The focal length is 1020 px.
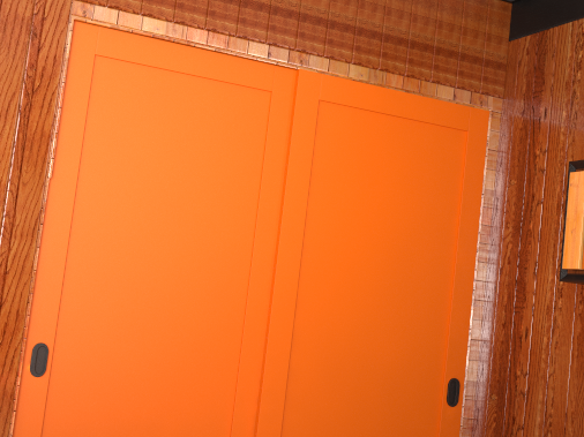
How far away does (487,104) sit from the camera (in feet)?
13.7

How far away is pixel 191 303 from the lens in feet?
12.0

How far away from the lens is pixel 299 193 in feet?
12.5

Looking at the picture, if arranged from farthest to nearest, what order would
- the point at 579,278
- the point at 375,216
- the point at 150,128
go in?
the point at 375,216
the point at 150,128
the point at 579,278

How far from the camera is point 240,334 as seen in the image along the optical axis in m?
3.73

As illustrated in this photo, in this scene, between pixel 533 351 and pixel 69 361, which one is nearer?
pixel 69 361

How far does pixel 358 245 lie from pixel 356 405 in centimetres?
61

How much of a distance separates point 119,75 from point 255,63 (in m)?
0.51

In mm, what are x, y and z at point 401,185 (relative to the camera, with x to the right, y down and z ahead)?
(428, -131, 3995)

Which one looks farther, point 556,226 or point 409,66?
point 409,66

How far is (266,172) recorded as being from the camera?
3.78m

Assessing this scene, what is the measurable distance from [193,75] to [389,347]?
128 centimetres

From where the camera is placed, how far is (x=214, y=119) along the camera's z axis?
3.72m

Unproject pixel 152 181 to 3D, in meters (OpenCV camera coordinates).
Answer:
(-0.49, -0.13, 3.62)

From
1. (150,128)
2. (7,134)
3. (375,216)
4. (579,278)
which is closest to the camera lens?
(579,278)

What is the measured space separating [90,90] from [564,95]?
1744 mm

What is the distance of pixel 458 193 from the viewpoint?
13.5ft

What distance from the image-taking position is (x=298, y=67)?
3.82m

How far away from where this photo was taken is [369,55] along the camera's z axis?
3.93 metres

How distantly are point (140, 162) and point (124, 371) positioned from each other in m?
0.73

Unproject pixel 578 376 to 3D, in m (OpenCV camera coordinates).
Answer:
(1.00, 0.55, 3.54)

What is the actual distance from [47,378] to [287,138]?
1.21 meters

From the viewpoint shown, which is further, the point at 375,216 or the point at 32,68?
the point at 375,216
